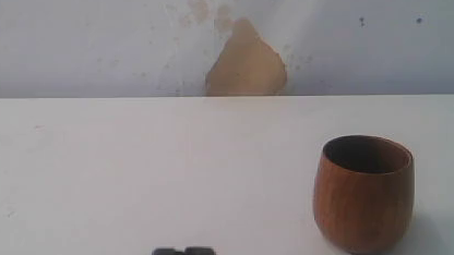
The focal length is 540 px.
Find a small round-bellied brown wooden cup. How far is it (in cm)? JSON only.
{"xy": [363, 186], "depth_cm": 37.7}
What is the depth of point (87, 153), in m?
0.58
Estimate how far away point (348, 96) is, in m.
0.69
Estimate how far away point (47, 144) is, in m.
0.60
